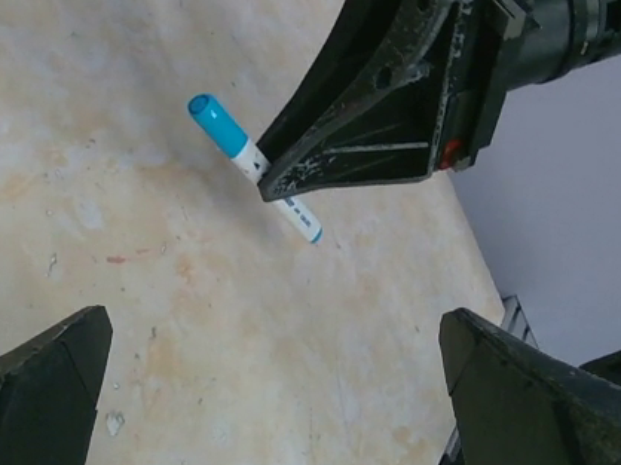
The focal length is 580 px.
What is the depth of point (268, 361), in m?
0.308
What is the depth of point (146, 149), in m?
0.286
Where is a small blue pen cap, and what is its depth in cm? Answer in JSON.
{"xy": [207, 112], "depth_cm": 23.2}
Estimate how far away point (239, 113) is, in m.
0.370
